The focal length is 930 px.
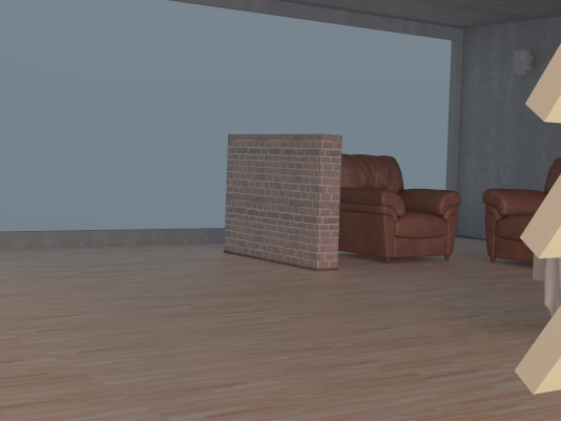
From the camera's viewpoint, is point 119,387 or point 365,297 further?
point 365,297

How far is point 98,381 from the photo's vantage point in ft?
11.6

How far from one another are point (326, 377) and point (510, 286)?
331 cm

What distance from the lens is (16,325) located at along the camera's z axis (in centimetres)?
458

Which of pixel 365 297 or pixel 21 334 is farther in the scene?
pixel 365 297

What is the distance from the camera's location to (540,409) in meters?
3.31

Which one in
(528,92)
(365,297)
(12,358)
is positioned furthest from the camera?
(528,92)

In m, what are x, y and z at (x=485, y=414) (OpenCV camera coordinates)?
(0.71, 0.70, 3.23)

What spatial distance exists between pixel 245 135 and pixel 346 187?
1.05 m

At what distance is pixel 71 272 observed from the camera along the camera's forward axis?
6.65 m

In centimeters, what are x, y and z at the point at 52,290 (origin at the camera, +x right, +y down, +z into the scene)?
(-140, 49, 578)

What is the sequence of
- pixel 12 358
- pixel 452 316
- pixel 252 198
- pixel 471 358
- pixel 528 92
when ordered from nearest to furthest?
pixel 12 358 < pixel 471 358 < pixel 452 316 < pixel 252 198 < pixel 528 92

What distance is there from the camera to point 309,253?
7.27m

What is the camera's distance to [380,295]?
6.00 meters

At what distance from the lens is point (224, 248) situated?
8353 millimetres

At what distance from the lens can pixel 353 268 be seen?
7.46 m

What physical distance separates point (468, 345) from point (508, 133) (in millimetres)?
6332

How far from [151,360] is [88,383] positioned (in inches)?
17.8

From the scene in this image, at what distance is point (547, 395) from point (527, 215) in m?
4.60

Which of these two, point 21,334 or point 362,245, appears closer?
point 21,334

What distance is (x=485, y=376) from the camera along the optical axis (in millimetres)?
3805

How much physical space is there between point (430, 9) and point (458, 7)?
1.09 feet

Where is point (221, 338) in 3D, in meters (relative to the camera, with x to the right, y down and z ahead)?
(-0.28, 0.60, 4.43)
